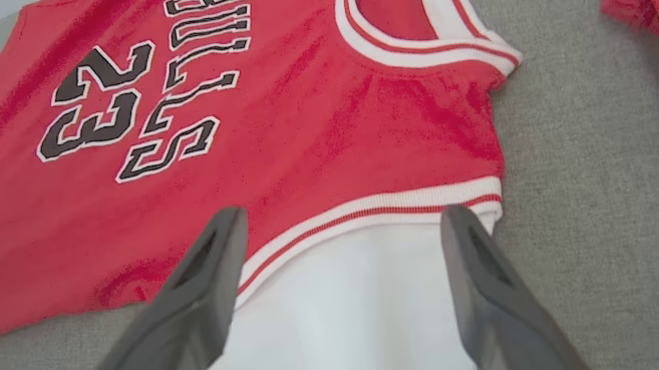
Pixel (526, 341) has a depth from the camera of 75 mm.
Seen from the camera, pixel (621, 17) lies at a depth of 186 mm.
Pixel (357, 59) has a depth from the camera of 242 mm.
The segment joining pixel (357, 59) and pixel (527, 34) has a length of 80 mm.
